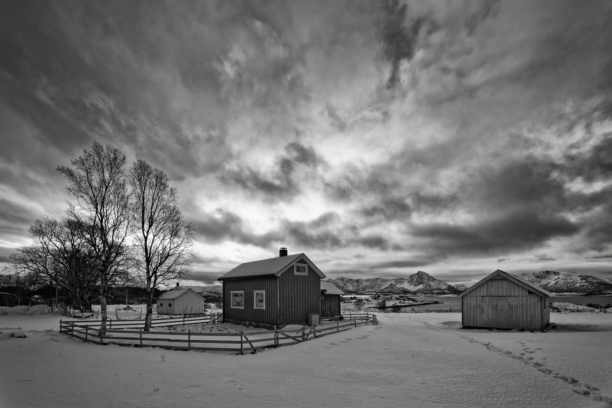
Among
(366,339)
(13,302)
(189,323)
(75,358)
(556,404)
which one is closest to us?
(556,404)

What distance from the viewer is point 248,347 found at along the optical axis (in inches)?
683

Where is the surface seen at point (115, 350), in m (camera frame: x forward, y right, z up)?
(16.67, -10.21, -7.85)

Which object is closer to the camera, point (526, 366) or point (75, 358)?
point (526, 366)

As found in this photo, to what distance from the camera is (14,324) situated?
3066cm

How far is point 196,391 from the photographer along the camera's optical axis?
922cm

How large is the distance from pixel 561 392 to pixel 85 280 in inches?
1675

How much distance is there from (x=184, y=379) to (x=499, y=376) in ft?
35.4

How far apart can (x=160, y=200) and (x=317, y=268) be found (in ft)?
46.1

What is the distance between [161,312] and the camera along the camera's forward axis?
50.5 m

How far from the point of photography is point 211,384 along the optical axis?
32.5 ft

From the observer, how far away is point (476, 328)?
26.5m

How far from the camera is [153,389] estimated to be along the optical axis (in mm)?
9641

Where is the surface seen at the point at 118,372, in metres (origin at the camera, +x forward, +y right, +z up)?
(11.72, -7.07, -6.35)

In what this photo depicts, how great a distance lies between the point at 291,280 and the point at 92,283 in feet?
69.9

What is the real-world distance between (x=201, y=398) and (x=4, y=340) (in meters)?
19.1

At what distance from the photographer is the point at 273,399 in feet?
27.9

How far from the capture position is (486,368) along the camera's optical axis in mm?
11766

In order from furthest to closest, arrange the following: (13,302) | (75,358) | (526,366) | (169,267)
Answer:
(13,302) > (169,267) > (75,358) > (526,366)

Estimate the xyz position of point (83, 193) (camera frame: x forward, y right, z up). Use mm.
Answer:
(20938, -14983, 727)

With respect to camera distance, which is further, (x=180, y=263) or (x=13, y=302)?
(x=13, y=302)

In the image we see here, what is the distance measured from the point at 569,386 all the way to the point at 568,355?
6.29 m

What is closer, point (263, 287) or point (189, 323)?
point (263, 287)
